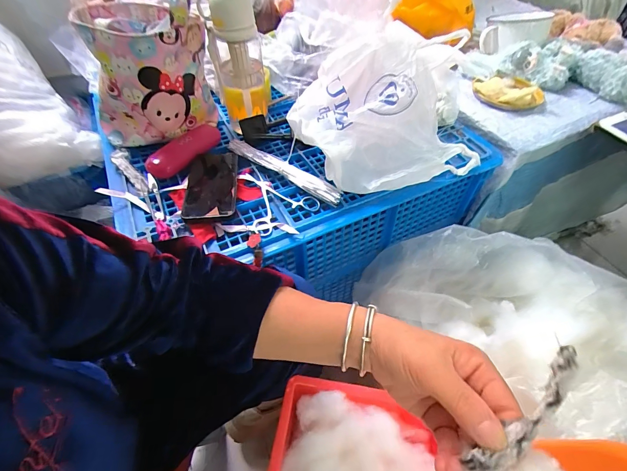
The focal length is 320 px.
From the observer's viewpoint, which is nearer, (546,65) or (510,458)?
(510,458)

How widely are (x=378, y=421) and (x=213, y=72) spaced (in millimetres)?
710

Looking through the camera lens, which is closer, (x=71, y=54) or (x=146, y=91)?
(x=146, y=91)

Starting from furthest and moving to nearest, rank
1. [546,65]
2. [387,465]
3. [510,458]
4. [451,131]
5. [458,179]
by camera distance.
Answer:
[546,65]
[451,131]
[458,179]
[387,465]
[510,458]

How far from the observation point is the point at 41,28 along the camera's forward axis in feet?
2.82

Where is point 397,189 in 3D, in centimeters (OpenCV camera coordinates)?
(13.5, -7.4, 52.1)

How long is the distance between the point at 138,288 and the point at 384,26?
48.2 centimetres

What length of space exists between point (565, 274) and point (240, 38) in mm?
664

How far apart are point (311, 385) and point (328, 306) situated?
0.590 feet

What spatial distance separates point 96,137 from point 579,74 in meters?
1.16

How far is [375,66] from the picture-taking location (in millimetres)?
491

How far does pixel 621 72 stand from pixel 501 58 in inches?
8.91

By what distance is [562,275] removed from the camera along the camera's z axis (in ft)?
1.81

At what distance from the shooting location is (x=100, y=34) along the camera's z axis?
0.46m

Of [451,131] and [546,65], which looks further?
[546,65]

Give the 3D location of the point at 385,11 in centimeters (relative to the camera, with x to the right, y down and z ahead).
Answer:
(10.4, -32.1, 46.1)

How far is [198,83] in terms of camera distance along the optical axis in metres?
0.56

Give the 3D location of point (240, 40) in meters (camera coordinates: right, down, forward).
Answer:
(-0.117, -0.311, 0.515)

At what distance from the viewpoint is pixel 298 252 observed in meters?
0.51

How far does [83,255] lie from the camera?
0.26m

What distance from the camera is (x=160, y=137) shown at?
0.57 meters

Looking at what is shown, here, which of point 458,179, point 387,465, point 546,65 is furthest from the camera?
point 546,65

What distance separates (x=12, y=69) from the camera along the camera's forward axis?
28.32 inches
